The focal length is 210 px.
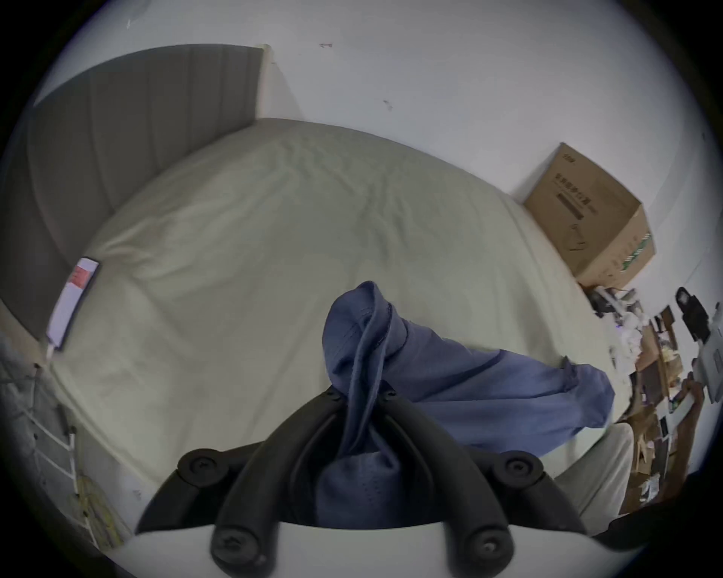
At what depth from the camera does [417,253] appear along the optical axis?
35.0cm

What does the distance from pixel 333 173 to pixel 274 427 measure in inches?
19.76

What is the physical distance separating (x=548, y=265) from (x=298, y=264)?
77.4 cm

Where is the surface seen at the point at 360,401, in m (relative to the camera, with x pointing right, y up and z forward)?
(0.000, -0.052, 0.090)

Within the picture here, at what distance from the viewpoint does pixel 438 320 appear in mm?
279

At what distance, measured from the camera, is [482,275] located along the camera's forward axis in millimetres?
371

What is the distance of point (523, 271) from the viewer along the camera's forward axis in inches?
17.57

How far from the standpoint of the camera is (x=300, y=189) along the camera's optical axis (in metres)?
0.383

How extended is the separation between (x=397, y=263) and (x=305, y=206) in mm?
192

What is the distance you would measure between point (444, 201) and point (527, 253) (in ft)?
1.025

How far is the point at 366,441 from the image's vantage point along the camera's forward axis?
8.2cm

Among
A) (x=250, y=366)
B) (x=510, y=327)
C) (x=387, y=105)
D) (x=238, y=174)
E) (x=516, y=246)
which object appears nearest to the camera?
(x=250, y=366)

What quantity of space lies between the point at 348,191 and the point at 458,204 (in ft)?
1.117

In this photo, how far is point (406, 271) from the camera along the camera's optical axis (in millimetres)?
318

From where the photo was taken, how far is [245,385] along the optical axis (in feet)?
0.569

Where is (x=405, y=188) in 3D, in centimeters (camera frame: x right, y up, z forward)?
(11.2, 26.1, 50.4)

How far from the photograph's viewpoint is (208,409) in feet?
0.482

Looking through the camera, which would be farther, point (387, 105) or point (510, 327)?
point (387, 105)

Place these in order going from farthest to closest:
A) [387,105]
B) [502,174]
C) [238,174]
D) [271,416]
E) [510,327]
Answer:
1. [502,174]
2. [387,105]
3. [238,174]
4. [510,327]
5. [271,416]

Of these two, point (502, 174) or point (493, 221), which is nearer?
point (493, 221)

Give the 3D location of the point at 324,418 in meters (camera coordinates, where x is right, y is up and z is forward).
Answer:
(-0.014, -0.050, 0.073)

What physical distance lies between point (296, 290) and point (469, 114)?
108.8 cm
